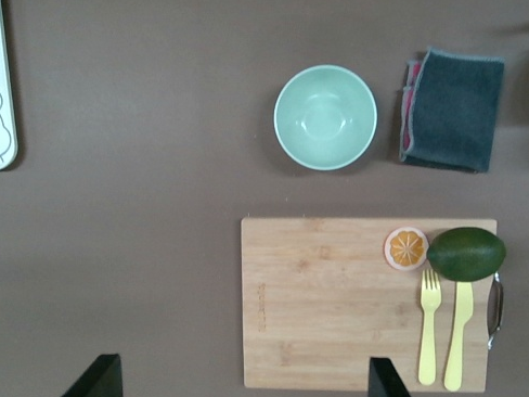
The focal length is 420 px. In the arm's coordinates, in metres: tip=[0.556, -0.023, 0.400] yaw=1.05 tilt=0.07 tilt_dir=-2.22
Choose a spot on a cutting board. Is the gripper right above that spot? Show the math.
Cutting board: at (328, 307)
Spot straight below the gripper: (286, 227)
Gap right in the picture ~ 0.057 m
Gap up in the picture ~ -0.109 m
Picture right, in the arm's axes = (cos(yaw), sin(yaw)) = (cos(1.05), sin(1.05)) = (0.498, 0.867)
Picture up, in the arm's axes = (-sin(yaw), cos(yaw)) = (-0.867, 0.498)
Move = gap right * picture right + gap up * picture up = 0.057 * (0.498, 0.867) + (-0.109) * (-0.867, 0.498) = (0.123, -0.005) m
Goal = tip + move = (0.556, -0.023) + (0.123, -0.005) = (0.679, -0.028) m
Length of the move = sqrt(0.123**2 + (-0.005)**2) = 0.123 m
Lined up (within 0.02 m)? 0.123 >= 0.02, so no
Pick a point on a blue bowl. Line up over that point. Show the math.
Blue bowl: at (325, 112)
Spot straight below the gripper: (286, 227)
Gap right in the picture ~ 0.052 m
Gap up in the picture ~ 0.148 m
Picture right, in the arm's axes = (cos(yaw), sin(yaw)) = (cos(1.05), sin(1.05)) = (0.498, 0.867)
Picture up, in the arm's axes = (-sin(yaw), cos(yaw)) = (-0.867, 0.498)
Move = gap right * picture right + gap up * picture up = 0.052 * (0.498, 0.867) + 0.148 * (-0.867, 0.498) = (-0.102, 0.119) m
Goal = tip + move = (0.556, -0.023) + (-0.102, 0.119) = (0.454, 0.096) m
Length of the move = sqrt((-0.102)**2 + 0.119**2) = 0.157 m
Lined up before the move (within 0.02 m)? 0.157 >= 0.02, so no
